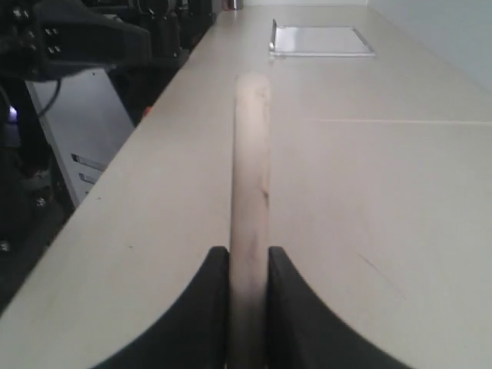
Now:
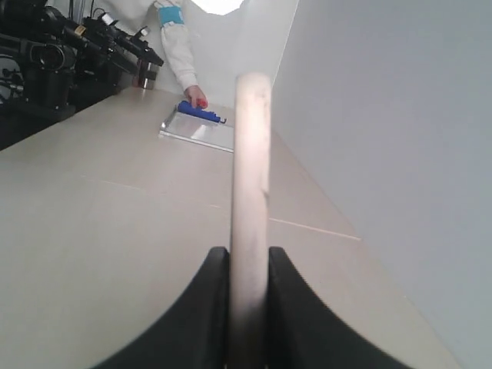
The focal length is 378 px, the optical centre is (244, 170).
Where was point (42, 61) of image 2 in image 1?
[151, 11]
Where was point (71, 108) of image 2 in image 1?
[185, 51]
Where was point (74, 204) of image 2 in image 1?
[228, 144]
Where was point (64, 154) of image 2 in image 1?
[198, 98]
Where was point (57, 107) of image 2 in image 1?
[175, 54]
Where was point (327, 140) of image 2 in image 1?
[464, 15]
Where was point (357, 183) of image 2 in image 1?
out of view
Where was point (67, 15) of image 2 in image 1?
out of view
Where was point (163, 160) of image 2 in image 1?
[285, 83]
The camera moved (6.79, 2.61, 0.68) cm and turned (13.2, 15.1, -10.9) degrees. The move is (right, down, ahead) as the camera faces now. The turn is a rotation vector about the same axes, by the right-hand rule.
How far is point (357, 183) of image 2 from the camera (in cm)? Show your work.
Same point in image 1: out of view, so can't triangulate
Depth by eye ≈ 83.4 cm
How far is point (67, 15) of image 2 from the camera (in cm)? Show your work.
Same point in image 1: out of view, so can't triangulate
Depth by eye ≈ 121.3 cm
